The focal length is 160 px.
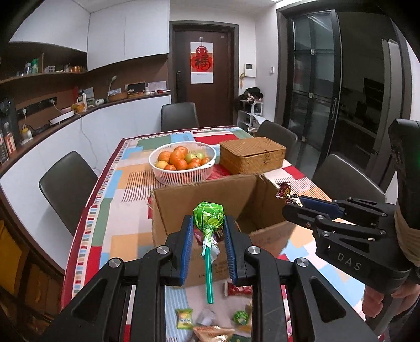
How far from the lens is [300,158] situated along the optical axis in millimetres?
1641

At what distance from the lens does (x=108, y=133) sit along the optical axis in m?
1.638

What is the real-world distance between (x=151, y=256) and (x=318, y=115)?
1733 mm

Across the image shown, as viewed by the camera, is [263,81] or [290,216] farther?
[263,81]

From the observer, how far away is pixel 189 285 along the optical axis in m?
0.257

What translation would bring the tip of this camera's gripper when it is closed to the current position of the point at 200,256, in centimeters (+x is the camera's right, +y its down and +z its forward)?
(-1.0, 6.9, 6.8)

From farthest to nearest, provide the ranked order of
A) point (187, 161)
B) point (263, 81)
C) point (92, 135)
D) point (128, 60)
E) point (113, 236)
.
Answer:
point (263, 81)
point (128, 60)
point (92, 135)
point (187, 161)
point (113, 236)

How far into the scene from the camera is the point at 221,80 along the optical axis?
2.073 m

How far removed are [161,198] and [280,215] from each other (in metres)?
0.232

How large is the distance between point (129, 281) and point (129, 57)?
1.977 metres

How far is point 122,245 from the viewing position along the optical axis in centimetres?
33.9

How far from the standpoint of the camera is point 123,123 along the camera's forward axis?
164.0 cm

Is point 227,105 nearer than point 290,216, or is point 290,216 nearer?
point 290,216

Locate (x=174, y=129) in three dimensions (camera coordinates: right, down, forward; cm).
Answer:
(-33.6, -49.7, 154.8)

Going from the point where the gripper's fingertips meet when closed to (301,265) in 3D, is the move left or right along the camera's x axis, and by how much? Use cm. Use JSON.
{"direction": "right", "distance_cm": 4.6}

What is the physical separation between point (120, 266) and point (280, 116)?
2070mm

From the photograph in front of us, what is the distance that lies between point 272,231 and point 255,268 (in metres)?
0.165

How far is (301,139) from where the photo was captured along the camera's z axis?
156.1cm

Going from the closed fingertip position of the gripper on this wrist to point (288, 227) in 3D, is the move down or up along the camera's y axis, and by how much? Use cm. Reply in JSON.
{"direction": "down", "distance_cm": 4.1}

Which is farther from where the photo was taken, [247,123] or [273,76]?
[247,123]

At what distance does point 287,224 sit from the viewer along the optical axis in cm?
21.8

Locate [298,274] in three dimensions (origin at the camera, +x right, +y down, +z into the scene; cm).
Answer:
(4.2, 4.4, 5.6)

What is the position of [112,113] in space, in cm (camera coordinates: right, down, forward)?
(-111.1, -75.9, 153.4)

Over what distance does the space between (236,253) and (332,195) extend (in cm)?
68.8

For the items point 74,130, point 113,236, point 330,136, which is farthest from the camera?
point 330,136

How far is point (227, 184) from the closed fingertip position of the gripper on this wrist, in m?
0.200

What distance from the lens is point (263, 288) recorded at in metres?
0.051
